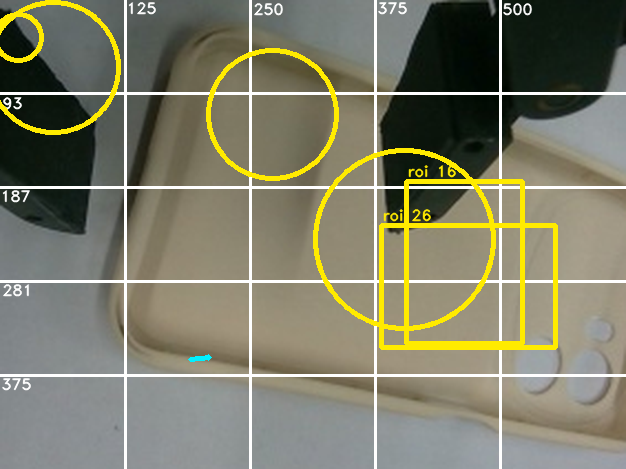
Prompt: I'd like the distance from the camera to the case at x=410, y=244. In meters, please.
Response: 0.140

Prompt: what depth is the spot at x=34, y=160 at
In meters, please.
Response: 0.075

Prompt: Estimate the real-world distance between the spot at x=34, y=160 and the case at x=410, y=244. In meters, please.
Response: 0.099

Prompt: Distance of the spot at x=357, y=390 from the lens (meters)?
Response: 0.135

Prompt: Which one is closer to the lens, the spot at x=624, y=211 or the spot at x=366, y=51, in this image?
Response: spot at x=366, y=51

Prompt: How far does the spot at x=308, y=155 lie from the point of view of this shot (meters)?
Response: 0.129

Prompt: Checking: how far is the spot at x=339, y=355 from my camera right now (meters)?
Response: 0.133

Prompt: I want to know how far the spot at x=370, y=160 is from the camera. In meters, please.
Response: 0.135

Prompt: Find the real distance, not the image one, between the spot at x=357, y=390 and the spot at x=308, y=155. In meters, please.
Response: 0.066

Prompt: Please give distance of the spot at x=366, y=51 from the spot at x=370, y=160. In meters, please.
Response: 0.030

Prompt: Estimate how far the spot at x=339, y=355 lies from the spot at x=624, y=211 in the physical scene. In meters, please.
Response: 0.111

